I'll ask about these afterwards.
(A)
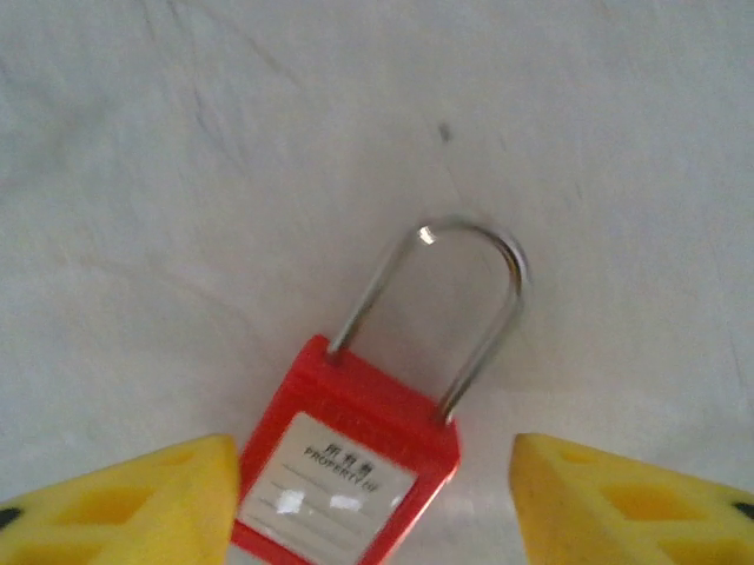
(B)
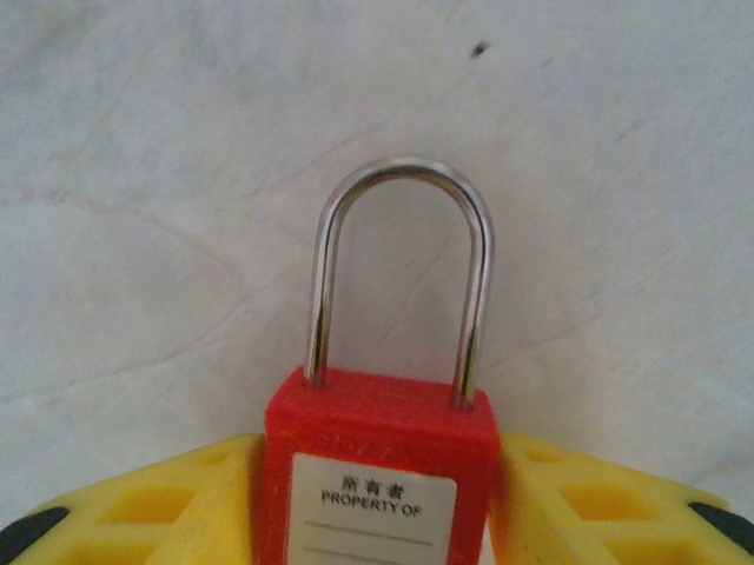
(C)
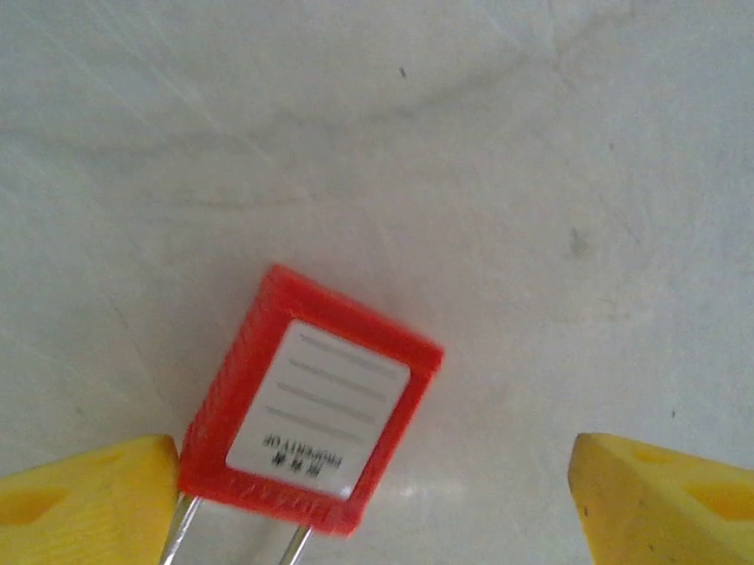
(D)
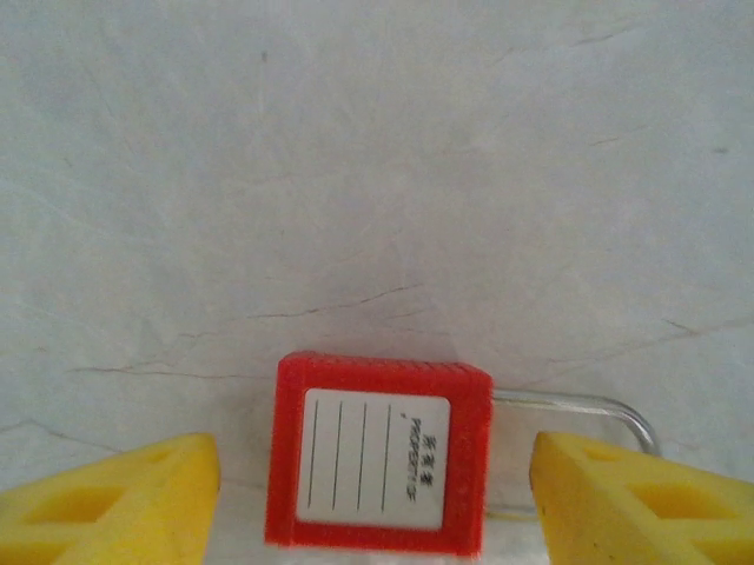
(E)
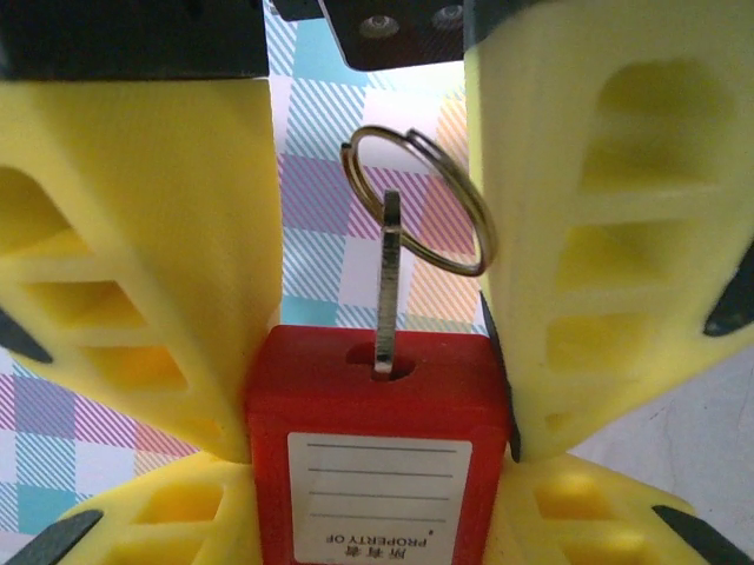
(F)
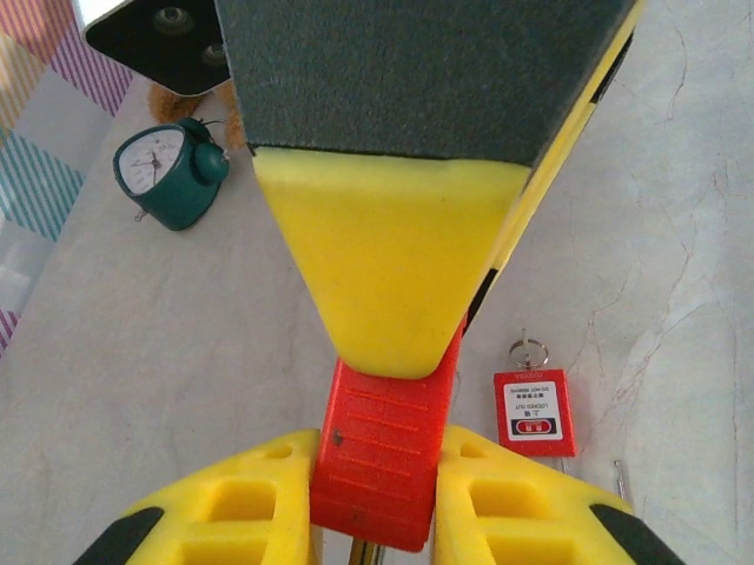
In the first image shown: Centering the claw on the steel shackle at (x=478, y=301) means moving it 1 inch to the right and 1 inch up.
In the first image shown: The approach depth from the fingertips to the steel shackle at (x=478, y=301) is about 1 inch.
